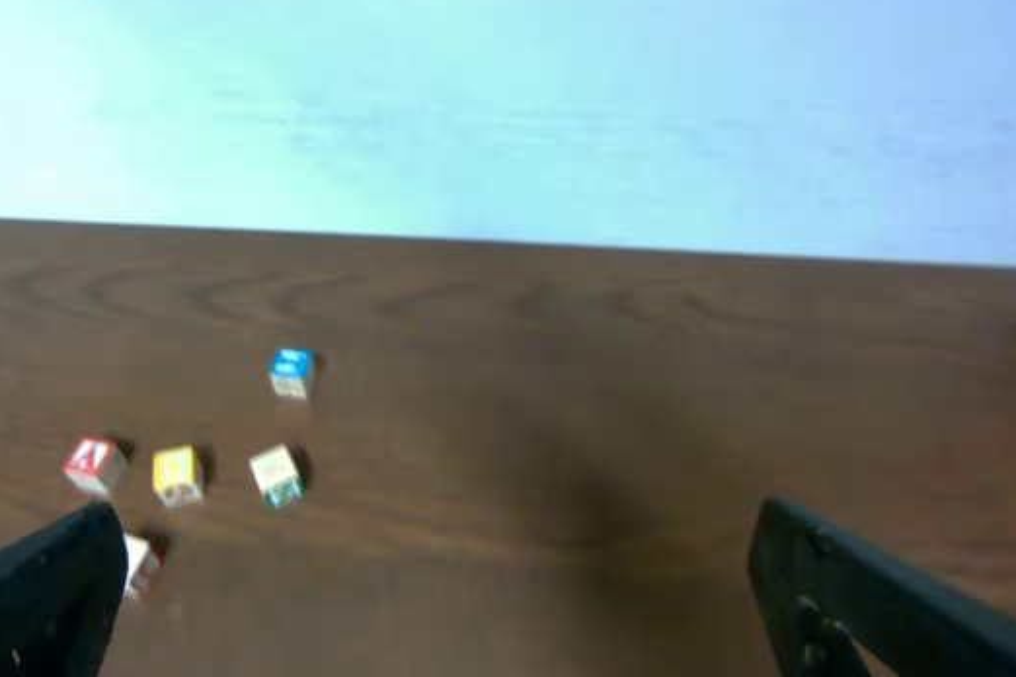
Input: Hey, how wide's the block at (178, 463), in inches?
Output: Close to 1.5in.
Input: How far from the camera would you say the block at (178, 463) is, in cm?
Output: Around 49.1cm.
